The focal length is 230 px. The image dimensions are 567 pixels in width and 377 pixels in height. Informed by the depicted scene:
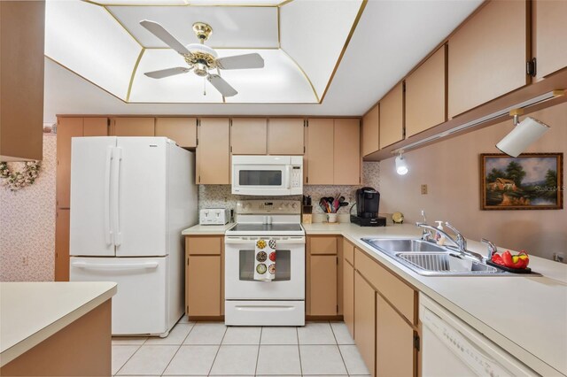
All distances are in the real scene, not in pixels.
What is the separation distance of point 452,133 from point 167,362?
106 inches

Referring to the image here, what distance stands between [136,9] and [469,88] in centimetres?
217

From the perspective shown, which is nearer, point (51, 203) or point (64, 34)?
point (64, 34)

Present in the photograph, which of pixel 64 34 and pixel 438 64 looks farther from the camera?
pixel 64 34

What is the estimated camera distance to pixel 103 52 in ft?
6.34

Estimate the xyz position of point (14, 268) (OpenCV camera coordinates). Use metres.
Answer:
(-3.53, 1.05, 3.02)

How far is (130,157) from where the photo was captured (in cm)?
206

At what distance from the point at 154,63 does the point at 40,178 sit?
96.0 inches

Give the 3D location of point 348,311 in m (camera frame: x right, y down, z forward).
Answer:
(0.59, 1.11, 2.06)

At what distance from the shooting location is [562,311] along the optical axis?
72cm

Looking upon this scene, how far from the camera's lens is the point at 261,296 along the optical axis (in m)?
2.22

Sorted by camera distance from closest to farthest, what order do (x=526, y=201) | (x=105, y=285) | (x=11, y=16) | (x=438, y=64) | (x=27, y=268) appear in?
(x=11, y=16) < (x=105, y=285) < (x=438, y=64) < (x=526, y=201) < (x=27, y=268)

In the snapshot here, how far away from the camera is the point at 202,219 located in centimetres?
258

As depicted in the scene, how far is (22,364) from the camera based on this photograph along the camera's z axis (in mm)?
592

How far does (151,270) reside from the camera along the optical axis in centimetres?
207

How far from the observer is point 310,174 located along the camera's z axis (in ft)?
8.86

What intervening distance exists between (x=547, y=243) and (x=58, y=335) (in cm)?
258

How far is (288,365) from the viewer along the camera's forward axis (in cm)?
174

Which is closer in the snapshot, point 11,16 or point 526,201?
point 11,16

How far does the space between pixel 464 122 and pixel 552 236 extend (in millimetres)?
1004

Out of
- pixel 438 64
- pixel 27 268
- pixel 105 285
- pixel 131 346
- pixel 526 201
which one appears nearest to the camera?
pixel 105 285

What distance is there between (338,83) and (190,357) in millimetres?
2504

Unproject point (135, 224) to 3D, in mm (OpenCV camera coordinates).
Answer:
(-1323, 322, 2059)
